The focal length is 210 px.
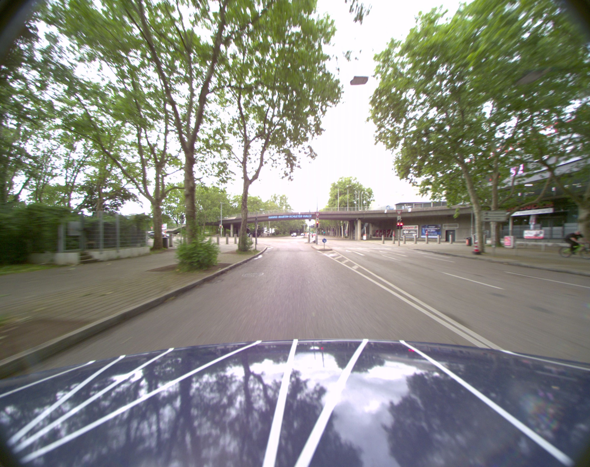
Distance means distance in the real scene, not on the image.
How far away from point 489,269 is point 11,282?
65.7 feet

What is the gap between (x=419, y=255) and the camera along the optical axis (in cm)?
1777

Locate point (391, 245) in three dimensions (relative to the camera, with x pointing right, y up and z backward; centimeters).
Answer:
(1395, -146, -3026)

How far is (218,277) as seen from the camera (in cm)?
848

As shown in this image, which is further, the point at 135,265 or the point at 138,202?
the point at 138,202

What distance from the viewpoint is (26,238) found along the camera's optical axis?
9.47 metres

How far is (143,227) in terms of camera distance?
13293mm

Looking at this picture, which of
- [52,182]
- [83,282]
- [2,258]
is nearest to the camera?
[83,282]

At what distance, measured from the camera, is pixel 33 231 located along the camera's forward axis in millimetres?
9528

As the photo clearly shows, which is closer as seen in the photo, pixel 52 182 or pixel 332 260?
pixel 332 260

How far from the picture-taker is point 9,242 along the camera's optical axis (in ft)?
29.6

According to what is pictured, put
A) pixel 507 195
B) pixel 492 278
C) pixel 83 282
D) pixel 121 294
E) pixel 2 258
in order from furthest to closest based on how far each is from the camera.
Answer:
1. pixel 507 195
2. pixel 2 258
3. pixel 492 278
4. pixel 83 282
5. pixel 121 294

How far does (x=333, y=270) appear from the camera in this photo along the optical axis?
9822 mm

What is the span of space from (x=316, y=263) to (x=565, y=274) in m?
11.2

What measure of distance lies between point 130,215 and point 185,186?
6.26 meters

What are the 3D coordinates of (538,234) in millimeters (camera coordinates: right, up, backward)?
(27666, 151, -23670)

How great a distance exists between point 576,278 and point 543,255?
31.0ft

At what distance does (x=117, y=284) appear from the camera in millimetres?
6942

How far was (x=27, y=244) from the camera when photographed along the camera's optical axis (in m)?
9.42

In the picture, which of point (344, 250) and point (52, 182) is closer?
point (344, 250)

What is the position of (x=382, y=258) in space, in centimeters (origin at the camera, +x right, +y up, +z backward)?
(618, -161, -1476)

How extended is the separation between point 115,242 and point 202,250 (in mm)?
6146

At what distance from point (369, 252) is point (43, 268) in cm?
2150
